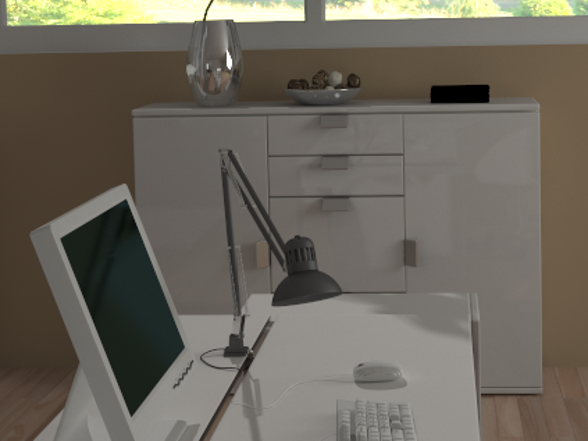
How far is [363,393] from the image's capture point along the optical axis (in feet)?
8.14

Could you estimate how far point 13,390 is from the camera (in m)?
4.95

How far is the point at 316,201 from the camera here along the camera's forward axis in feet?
15.1

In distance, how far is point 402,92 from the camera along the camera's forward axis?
15.9 ft

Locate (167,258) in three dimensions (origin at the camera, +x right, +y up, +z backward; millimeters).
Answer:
(-475, -136, -4704)

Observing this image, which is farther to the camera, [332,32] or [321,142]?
[332,32]

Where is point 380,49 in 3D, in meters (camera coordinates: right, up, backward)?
(0.34, 0.68, -4.84)

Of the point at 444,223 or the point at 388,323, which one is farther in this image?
the point at 444,223

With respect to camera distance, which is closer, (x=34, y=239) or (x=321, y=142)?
(x=34, y=239)

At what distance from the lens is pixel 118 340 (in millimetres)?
2094

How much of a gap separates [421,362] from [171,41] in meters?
2.70

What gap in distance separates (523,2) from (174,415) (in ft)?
9.79

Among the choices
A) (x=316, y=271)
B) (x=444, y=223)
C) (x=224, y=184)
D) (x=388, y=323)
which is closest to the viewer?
(x=316, y=271)

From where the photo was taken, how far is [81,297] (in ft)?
6.53

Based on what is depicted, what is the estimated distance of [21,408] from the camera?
473 centimetres

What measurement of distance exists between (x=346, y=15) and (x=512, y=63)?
2.31 ft

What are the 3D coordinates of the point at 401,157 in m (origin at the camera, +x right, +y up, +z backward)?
(0.40, 0.23, -4.53)

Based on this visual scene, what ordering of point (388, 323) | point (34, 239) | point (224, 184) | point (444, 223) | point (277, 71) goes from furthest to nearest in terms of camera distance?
point (277, 71) → point (444, 223) → point (388, 323) → point (224, 184) → point (34, 239)

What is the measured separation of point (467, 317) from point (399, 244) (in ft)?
5.13

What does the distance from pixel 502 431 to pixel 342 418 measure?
2.16 meters

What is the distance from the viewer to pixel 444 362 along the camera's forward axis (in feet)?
8.75

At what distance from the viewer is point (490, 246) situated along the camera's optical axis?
455 centimetres

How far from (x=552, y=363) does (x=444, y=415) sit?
2.77 metres
